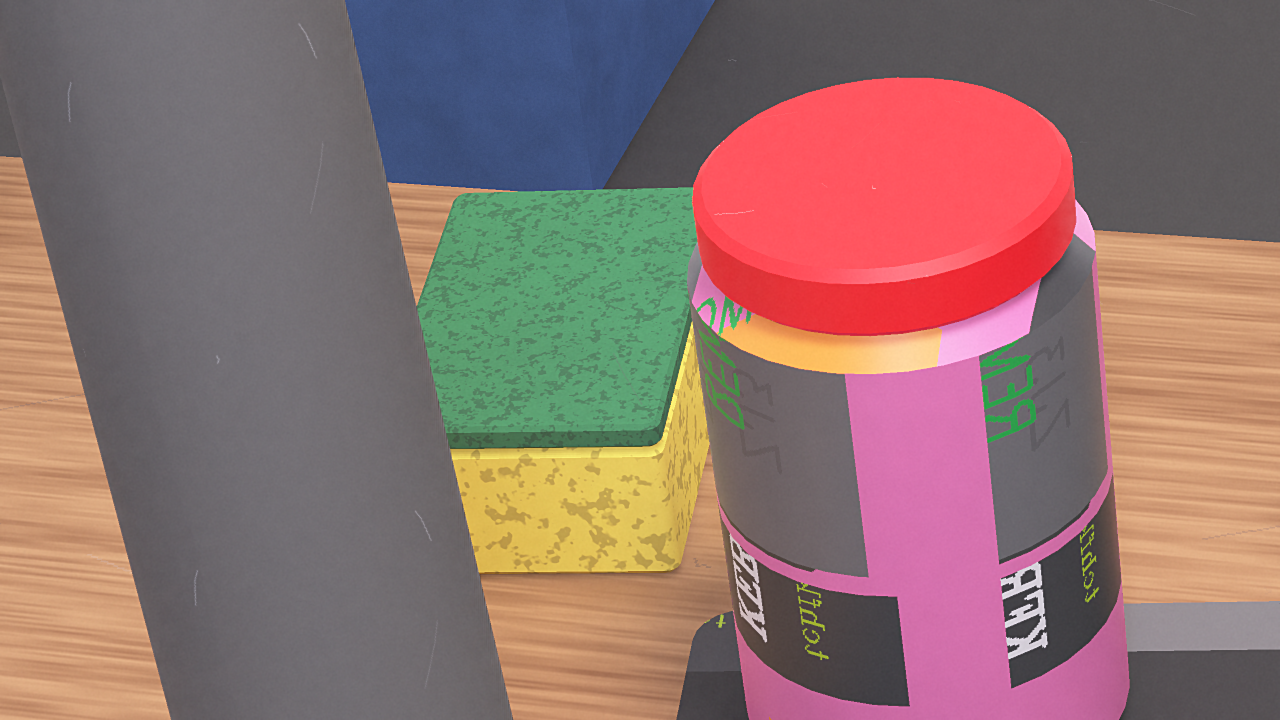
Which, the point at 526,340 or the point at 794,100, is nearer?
the point at 794,100

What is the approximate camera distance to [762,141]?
0.847 meters

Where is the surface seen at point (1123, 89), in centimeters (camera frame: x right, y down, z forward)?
(29.7, -16.6, 267.0)

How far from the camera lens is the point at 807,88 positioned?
107.03 inches

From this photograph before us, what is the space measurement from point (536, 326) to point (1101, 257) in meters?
0.152

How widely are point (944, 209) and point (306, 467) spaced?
277mm

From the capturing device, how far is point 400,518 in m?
0.572

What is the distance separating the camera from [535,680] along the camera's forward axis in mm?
931

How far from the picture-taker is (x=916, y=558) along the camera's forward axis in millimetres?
834

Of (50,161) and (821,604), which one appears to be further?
(821,604)

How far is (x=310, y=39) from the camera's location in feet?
1.814

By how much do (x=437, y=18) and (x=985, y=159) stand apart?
5.827 feet

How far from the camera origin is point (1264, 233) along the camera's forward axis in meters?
2.517

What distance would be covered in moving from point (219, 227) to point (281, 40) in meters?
0.025

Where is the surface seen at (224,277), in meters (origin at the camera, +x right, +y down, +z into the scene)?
(-0.053, -0.010, 0.553)

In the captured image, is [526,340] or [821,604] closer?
[821,604]

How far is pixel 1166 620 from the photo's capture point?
0.921m
